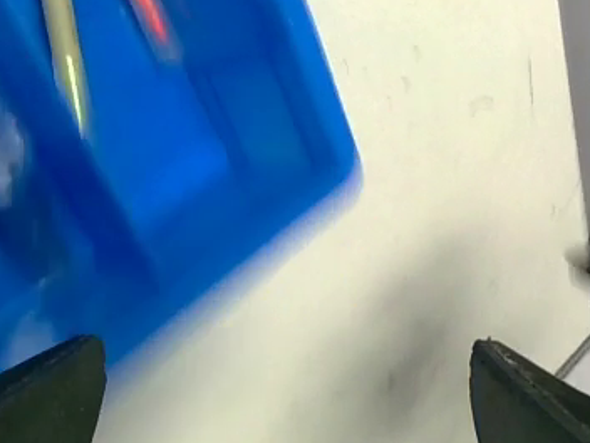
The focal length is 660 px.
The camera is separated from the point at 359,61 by three hundred ninety-six millimetres.
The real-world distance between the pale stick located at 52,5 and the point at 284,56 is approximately ninety-six millimetres.
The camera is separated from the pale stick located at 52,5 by two hundred seventy-five millimetres.
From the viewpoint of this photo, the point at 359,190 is four hundred three millimetres away.
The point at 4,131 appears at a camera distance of two hundred sixty-six millimetres.
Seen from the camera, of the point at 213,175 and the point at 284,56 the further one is the point at 213,175.
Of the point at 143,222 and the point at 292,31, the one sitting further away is the point at 143,222.
